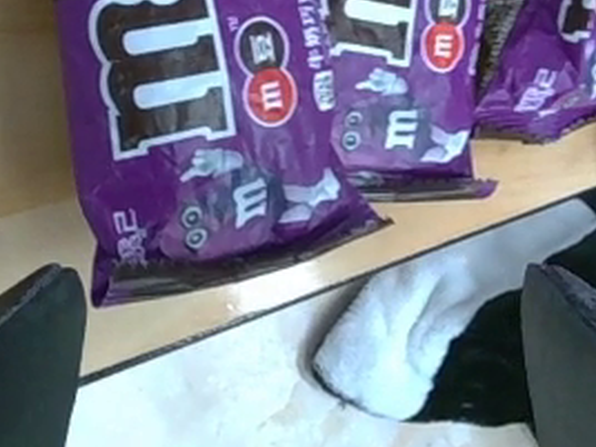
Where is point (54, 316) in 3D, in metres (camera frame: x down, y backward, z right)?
(0.012, -0.131, -0.033)

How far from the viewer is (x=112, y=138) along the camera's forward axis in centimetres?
17.1

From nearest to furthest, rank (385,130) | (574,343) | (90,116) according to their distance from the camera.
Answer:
(574,343), (90,116), (385,130)

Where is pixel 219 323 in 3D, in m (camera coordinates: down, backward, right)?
(0.022, -0.212, -0.017)

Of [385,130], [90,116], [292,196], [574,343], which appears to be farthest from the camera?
[385,130]

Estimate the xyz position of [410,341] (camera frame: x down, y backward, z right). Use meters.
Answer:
(0.051, -0.426, 0.049)

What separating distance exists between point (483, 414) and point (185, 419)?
15.6 centimetres

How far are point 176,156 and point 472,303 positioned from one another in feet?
0.87

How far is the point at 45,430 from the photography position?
128mm

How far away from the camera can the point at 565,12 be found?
0.23 metres

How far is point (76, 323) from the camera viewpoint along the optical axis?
5.71 inches

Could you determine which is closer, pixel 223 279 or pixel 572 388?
pixel 572 388

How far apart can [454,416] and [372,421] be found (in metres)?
0.04

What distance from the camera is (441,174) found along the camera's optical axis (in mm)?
226

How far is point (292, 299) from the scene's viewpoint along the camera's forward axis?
22.1 centimetres

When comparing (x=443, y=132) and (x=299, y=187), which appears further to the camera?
(x=443, y=132)

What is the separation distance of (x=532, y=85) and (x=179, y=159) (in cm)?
9.6

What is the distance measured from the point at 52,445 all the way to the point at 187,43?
0.08 metres

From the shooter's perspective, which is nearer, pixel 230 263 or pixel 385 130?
pixel 230 263

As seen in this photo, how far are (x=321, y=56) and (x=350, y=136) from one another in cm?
2.5

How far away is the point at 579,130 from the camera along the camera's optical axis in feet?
0.87

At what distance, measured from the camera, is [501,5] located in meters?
0.23

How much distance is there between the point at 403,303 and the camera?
0.42m
